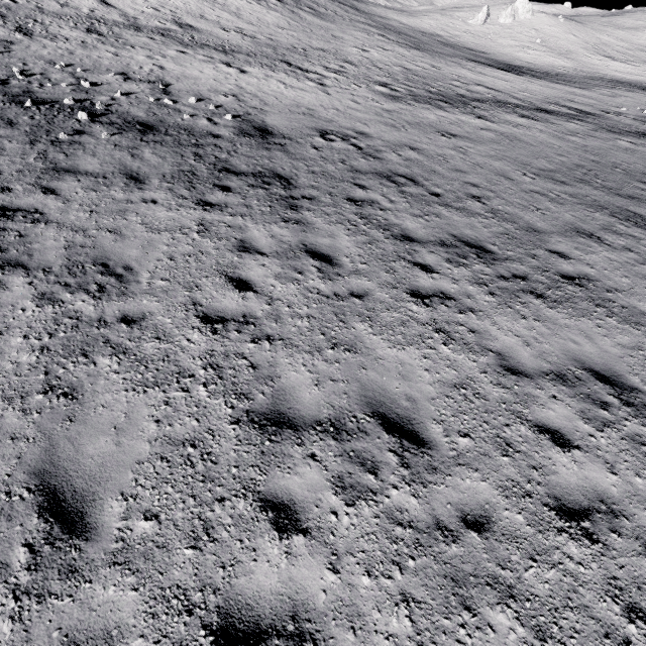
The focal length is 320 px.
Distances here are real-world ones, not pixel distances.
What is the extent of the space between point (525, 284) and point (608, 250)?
3747 mm

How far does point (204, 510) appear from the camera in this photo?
3664 mm

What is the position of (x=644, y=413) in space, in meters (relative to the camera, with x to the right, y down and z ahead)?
(5.26, 1.48, 5.29)

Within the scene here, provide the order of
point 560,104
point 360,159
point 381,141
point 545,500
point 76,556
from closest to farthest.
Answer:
point 76,556 < point 545,500 < point 360,159 < point 381,141 < point 560,104

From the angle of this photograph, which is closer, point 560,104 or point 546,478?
point 546,478

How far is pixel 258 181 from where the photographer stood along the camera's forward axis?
952cm

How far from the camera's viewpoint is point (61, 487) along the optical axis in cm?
366

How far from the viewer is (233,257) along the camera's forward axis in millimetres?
6898

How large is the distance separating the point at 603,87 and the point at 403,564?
50.1 metres

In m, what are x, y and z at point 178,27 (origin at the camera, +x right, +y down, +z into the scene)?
(-10.38, -21.17, 23.16)

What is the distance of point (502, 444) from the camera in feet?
15.2

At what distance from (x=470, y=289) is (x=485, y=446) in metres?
3.65

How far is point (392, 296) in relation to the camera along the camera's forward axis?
6.62 m

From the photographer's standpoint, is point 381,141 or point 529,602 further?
point 381,141

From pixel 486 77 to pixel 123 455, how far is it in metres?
36.3

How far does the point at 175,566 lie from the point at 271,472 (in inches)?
50.6

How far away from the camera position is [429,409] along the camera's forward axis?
4.89 m

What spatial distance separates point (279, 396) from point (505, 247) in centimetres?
724

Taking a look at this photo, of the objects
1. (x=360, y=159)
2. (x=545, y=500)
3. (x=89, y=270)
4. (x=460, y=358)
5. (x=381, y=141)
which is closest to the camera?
(x=545, y=500)

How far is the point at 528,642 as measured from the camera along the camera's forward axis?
3203 mm

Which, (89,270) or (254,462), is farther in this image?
(89,270)

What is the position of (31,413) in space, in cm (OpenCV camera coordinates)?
(-377, 117, 418)

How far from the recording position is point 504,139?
15305mm
